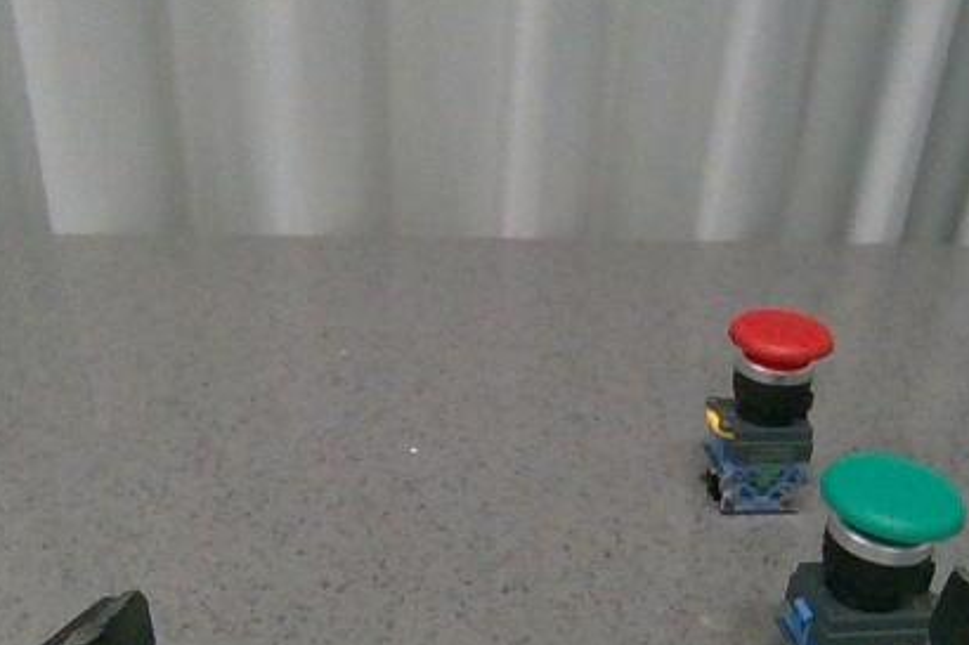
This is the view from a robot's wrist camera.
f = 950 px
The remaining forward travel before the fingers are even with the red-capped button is 0.239 metres.
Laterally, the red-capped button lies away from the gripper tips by 0.117 metres to the right.
